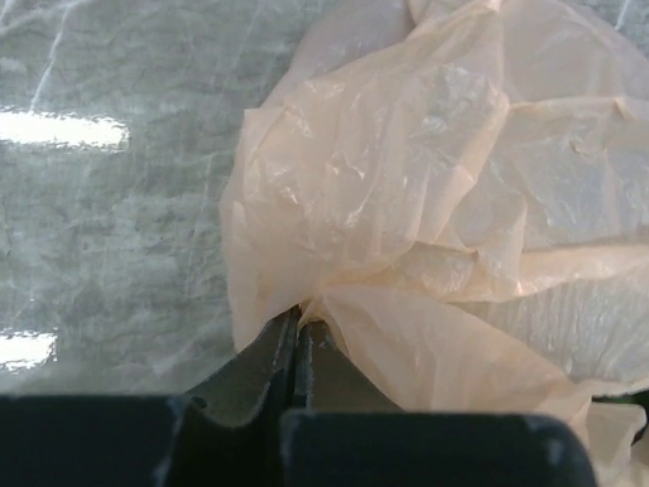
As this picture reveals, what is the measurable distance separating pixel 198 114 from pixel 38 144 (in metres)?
0.066

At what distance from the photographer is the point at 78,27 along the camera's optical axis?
0.201m

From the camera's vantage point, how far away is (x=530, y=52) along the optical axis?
0.247m

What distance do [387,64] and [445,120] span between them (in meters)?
0.036

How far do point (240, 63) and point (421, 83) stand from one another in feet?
0.267

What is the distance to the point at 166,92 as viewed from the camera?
0.214 metres

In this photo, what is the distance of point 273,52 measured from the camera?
0.754ft

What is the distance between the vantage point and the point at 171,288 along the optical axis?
0.218 meters

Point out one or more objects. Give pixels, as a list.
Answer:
- film (426, 177)

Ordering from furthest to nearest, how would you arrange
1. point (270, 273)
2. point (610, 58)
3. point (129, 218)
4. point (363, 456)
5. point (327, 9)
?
point (610, 58), point (327, 9), point (129, 218), point (270, 273), point (363, 456)

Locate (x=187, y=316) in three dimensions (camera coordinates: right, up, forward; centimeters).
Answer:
(-6.2, -3.3, 22.1)

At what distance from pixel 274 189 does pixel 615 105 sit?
7.44 inches

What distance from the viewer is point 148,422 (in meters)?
0.033

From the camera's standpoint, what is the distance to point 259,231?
190mm

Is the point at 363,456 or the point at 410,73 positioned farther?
the point at 410,73

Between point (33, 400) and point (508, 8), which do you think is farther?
point (508, 8)

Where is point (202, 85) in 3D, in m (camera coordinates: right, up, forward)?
(-0.054, 0.070, 0.219)

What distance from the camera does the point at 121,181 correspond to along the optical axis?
20.9 cm
